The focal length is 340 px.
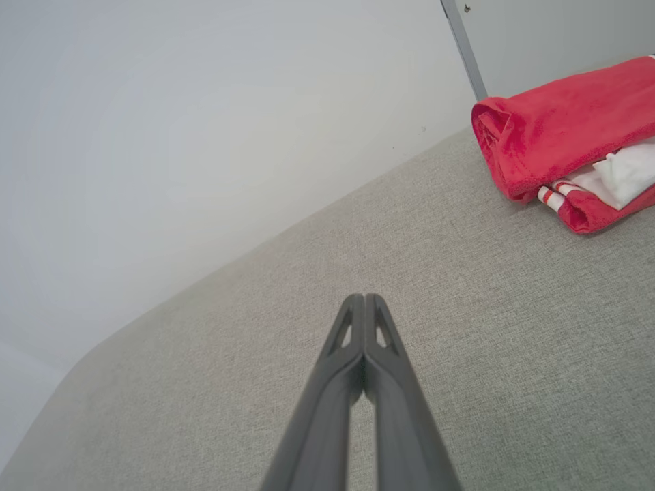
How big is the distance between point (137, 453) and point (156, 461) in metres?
0.04

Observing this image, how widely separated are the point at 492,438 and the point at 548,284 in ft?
0.31

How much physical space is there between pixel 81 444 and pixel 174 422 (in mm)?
177

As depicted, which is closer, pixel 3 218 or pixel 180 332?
pixel 180 332

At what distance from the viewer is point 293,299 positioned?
32.6 cm

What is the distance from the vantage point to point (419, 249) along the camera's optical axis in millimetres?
272

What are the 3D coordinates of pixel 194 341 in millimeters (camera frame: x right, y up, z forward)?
(-150, -108, 387)

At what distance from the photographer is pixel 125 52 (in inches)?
22.71

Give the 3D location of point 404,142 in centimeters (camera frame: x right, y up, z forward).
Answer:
(14.5, 19.4, 63.7)

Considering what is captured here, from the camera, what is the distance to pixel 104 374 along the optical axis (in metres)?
0.49

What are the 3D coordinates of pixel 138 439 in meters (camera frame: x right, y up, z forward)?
(-0.179, -0.184, 0.317)

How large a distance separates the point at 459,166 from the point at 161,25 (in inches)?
20.22

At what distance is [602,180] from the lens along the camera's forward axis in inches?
7.53

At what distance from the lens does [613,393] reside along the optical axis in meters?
0.13

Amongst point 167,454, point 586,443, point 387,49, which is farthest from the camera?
point 387,49

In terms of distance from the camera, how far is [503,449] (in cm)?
14.6

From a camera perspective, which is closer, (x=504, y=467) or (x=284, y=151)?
(x=504, y=467)

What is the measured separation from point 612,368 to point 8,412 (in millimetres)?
1371

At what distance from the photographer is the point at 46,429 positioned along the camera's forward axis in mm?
489

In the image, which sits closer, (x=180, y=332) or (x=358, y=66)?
(x=180, y=332)

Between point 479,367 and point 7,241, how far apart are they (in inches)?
39.35

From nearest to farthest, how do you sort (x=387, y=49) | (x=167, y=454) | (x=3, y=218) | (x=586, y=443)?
1. (x=586, y=443)
2. (x=167, y=454)
3. (x=387, y=49)
4. (x=3, y=218)

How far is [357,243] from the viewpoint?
33.6 centimetres
